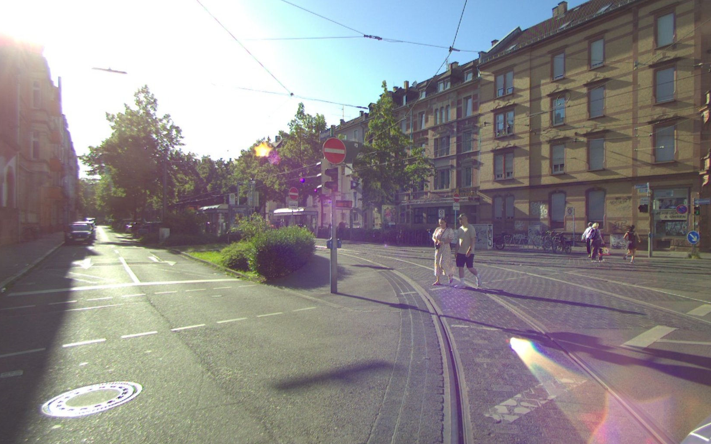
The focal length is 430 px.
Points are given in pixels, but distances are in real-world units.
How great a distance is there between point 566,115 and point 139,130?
141 ft

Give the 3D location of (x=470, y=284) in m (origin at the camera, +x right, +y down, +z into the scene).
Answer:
(2.67, 1.40, 10.00)

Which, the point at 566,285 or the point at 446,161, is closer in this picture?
the point at 566,285

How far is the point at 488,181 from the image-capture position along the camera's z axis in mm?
41053

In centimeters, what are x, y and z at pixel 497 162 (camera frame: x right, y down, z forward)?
(1332, -540, 4033)

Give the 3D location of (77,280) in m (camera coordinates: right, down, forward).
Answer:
(-7.00, 1.43, 10.87)

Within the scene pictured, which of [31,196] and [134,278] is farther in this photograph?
[31,196]

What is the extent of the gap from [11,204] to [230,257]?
19323 millimetres

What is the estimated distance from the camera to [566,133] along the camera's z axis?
3415cm

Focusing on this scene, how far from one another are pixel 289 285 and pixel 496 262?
29.5 ft

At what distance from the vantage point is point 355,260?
1637 cm

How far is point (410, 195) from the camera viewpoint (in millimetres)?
51143

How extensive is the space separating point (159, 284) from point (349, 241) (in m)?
21.0

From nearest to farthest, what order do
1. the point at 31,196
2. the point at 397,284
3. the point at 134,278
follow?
1. the point at 397,284
2. the point at 134,278
3. the point at 31,196

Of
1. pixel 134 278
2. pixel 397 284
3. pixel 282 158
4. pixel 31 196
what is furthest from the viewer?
pixel 282 158

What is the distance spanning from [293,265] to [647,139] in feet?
89.1

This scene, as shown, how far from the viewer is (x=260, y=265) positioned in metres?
12.8

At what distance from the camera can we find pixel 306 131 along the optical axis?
4759 centimetres

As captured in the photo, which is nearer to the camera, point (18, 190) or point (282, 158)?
point (18, 190)

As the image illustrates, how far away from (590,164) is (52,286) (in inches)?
1344

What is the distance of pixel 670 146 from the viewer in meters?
28.2

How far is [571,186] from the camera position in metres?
34.0

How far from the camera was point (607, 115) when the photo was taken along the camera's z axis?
104 feet
